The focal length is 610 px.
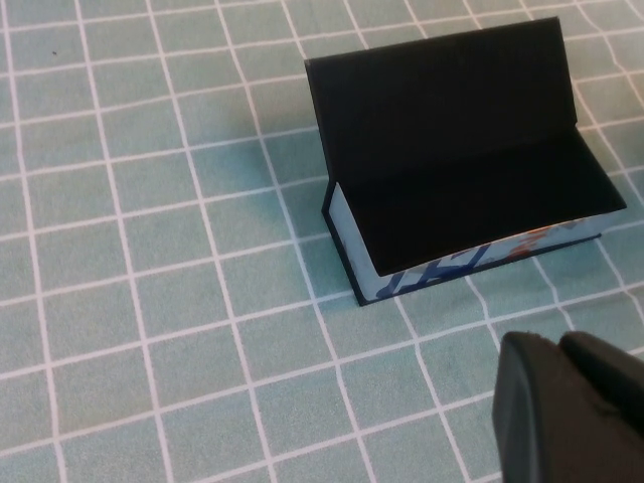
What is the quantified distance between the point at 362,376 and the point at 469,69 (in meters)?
0.186

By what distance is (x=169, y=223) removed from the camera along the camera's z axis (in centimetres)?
36.4

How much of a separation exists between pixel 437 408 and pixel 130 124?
0.845 feet

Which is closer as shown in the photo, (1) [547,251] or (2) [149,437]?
(2) [149,437]

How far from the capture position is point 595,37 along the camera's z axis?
0.478 metres

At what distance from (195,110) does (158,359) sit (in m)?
0.171

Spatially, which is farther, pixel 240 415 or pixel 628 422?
pixel 240 415

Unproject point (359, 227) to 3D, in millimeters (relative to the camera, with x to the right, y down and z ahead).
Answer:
(22, -12, 331)

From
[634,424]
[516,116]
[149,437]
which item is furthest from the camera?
[516,116]

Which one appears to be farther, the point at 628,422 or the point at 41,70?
the point at 41,70

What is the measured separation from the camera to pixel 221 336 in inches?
13.21

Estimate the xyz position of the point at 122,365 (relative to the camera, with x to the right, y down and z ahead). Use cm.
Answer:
(-10.4, 6.1, 32.3)

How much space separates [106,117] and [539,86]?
271 millimetres

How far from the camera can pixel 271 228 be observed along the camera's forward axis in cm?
37.0

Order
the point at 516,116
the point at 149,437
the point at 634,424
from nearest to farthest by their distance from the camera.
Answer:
the point at 634,424, the point at 149,437, the point at 516,116

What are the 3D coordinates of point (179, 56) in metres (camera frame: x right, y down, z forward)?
(-0.097, -0.135, 0.425)

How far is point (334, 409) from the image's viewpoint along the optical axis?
1.064 feet

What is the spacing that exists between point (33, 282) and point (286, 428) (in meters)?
0.161

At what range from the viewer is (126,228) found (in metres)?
0.359

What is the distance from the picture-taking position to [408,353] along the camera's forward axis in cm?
34.3

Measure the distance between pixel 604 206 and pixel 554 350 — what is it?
29.3 centimetres

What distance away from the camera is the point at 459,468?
317 mm

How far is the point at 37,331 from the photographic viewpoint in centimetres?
32.6
